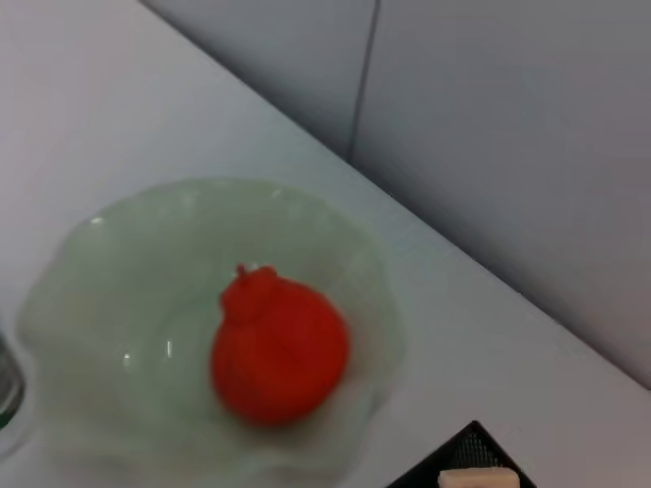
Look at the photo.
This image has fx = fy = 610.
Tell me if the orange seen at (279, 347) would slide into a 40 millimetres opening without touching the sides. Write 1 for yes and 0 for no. 0
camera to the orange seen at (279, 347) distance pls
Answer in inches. 13.8
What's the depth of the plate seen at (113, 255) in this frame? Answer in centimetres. 41.1
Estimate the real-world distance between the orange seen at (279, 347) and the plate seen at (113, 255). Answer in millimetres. 140
